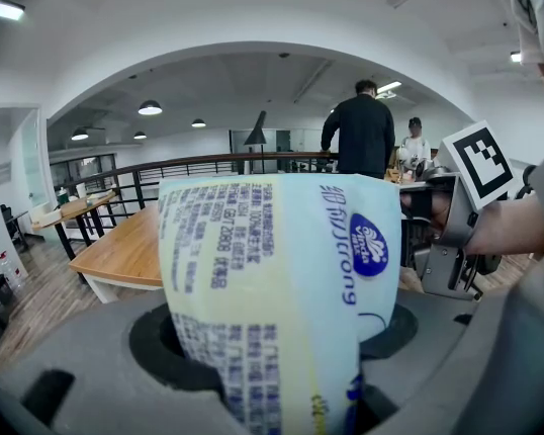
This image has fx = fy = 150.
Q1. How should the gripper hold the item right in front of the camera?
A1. Grip it gently but firmly so the soft packaging isn't crushed or torn.

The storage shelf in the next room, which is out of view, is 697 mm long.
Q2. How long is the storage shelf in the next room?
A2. The storage shelf in the next room is 697 mm long.

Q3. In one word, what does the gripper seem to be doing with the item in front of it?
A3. Grasping

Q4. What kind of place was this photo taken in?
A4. It was taken indoors in a large open room that looks like an office or workshop, with white walls and hanging lamps.

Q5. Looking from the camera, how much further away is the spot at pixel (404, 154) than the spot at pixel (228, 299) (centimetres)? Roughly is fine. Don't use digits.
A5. one hundred five centimetres

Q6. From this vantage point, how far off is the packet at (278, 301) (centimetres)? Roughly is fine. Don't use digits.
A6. five centimetres

